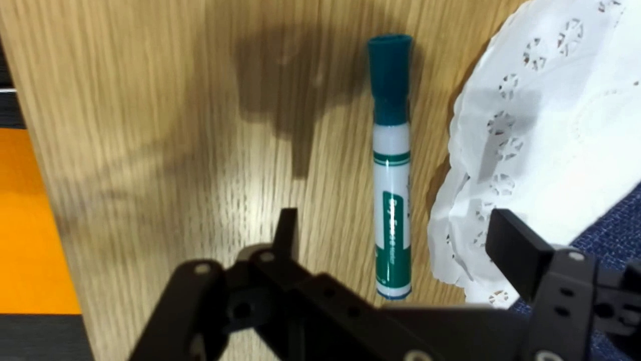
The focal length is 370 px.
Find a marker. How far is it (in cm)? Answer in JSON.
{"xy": [388, 46], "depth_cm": 13.9}
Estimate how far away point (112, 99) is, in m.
0.151
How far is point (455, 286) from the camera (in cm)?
21.3
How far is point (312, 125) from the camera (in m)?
0.163
